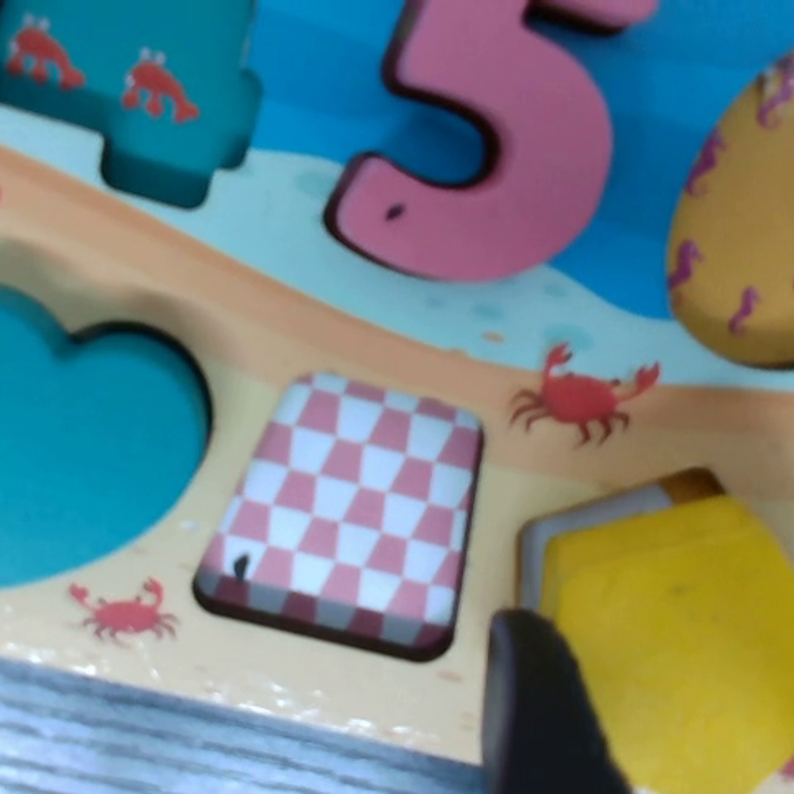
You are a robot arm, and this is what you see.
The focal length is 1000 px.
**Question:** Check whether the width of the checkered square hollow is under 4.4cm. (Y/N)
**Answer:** Y

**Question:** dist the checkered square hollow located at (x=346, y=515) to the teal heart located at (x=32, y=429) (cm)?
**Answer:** Somewhere around 3.3cm.

